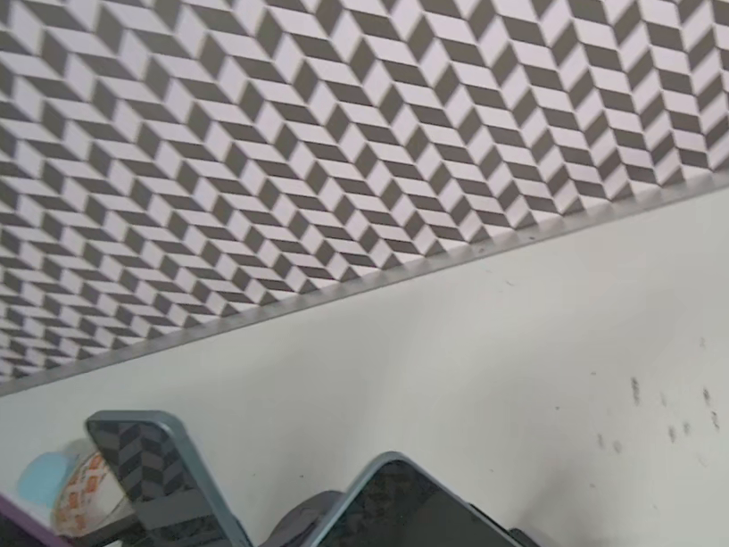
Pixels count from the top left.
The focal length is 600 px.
Looking at the blue-edged phone at (180, 495) and the pale blue disc at (42, 482), what sits nearer the lens is the blue-edged phone.
The z-distance from the camera to the point at (58, 441) is 74.2 centimetres.
From the lens, the point at (644, 432) is about 37.7 centimetres away.
The point at (443, 542) appears at a camera distance of 29.1 centimetres.
